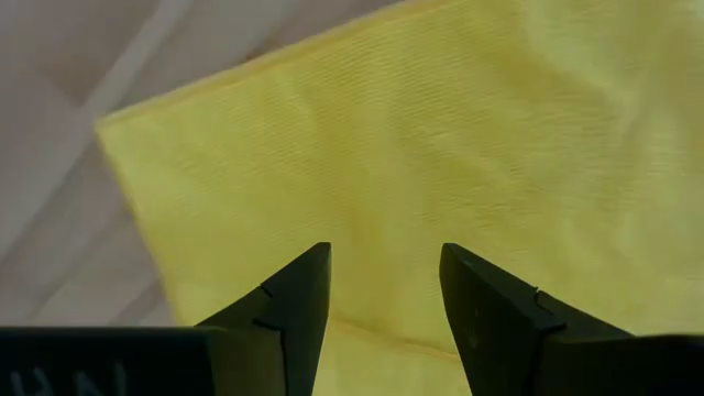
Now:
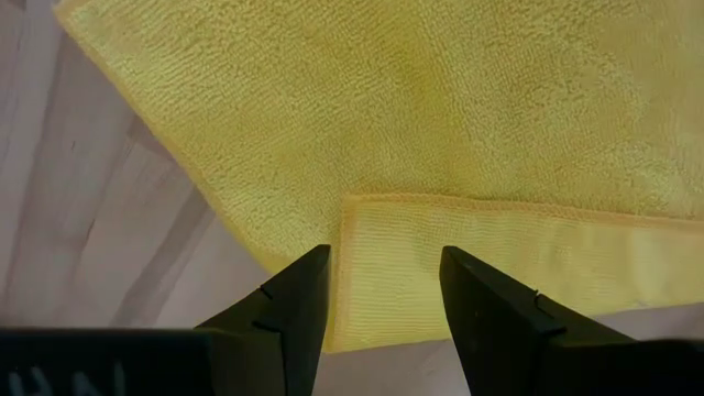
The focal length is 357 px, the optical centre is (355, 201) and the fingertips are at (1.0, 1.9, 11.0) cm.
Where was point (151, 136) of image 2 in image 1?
[136, 230]
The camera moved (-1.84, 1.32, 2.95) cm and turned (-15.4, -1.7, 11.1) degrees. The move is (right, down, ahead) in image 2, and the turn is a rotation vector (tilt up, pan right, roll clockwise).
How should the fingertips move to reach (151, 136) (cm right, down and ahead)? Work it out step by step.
Match in image 1: (136, 230)
Lens distortion: small
With the camera's turn undone = (136, 230) rotated by (15.4, 1.7, -11.1) degrees = (151, 174)
Parallax in y = 174 - 136 = 38 px
Pixels from centre = 174 - 201 = -27 px
Depth = (focal length * move down - pixels from centre * move ahead) / parallax = (357 * 1.32 - (-27) * 2.95) / 38 = (471.24 - (-79.65)) / 38 = 550.89 / 38 = 14.5 cm
Right of the camera = (x - centre x) * depth / focal length = (151 - 355) * 14.5 / 357 = -8.3 cm
Down from the camera = (y - centre y) * depth / focal length = (136 - 201) * 14.5 / 357 = -2.6 cm
From the fingertips = (right, down, depth) - fingertips = (-8.3, -2.6, 14.5) - (1.0, 1.9, 11.0) = (-9.3, -4.5, 3.5) cm
Is that point where the fingertips would close? no
